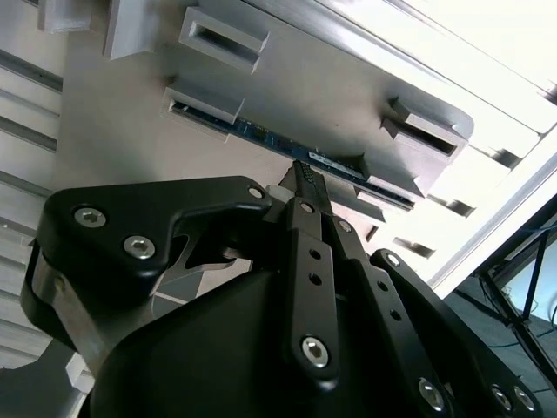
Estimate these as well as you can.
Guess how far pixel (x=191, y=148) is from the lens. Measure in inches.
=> 8.0 in
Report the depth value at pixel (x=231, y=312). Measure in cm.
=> 7.5 cm
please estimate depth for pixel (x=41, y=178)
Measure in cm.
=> 22.5 cm
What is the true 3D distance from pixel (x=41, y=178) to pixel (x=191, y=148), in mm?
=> 109 mm
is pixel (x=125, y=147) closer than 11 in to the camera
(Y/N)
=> Y
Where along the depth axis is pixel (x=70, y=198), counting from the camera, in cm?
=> 7.9 cm
